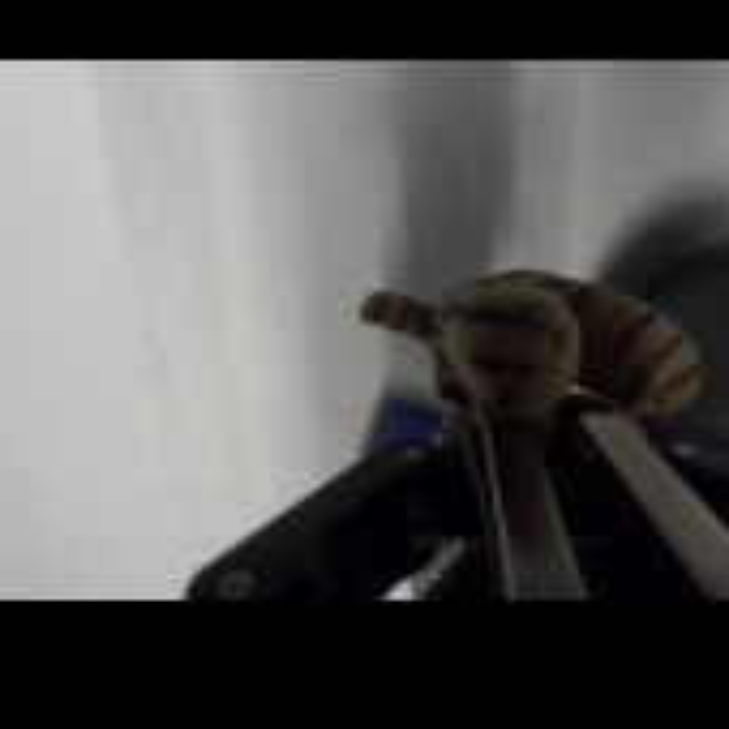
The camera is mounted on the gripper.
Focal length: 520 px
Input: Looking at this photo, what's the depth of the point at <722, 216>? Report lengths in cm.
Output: 26.4 cm.
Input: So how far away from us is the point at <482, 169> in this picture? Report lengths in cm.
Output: 26.4 cm.
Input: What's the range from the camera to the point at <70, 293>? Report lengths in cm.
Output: 30.7 cm.
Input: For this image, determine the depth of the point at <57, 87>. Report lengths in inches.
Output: 10.5 in.
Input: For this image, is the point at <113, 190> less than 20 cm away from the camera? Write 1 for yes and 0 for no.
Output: 0
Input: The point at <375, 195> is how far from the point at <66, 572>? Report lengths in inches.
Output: 13.1 in.
